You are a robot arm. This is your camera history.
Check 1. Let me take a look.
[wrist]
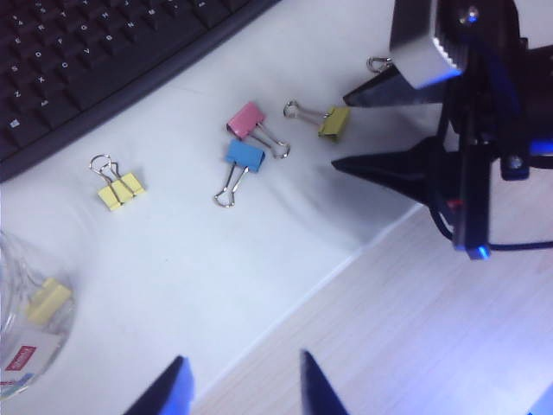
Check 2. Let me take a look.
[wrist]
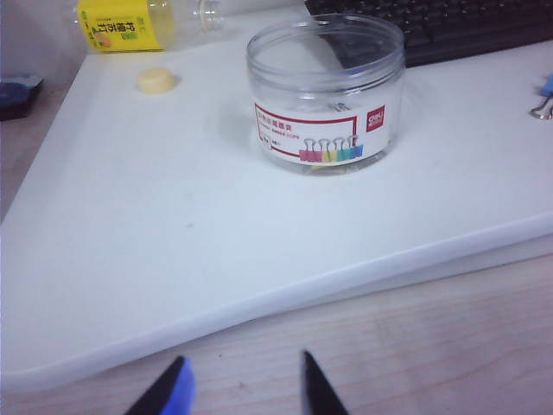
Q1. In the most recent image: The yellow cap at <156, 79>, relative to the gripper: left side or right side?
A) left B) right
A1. A)

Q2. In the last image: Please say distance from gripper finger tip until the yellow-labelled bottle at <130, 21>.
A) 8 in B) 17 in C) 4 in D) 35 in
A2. B)

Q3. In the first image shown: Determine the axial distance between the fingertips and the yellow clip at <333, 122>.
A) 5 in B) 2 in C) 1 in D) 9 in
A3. D)

